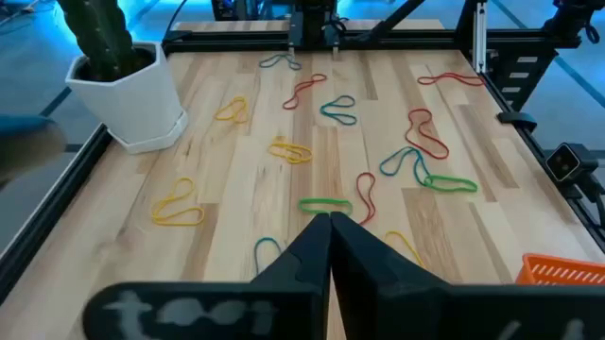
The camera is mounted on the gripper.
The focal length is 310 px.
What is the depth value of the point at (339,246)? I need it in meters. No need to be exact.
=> 0.09m
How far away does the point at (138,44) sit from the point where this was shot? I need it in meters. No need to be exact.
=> 0.48m
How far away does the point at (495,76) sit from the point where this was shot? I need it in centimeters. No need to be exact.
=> 80cm
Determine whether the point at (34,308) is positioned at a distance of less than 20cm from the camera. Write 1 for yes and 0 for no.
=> 0
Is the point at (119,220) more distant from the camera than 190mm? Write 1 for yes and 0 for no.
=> 1
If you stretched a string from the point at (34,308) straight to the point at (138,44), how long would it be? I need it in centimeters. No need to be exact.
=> 39cm
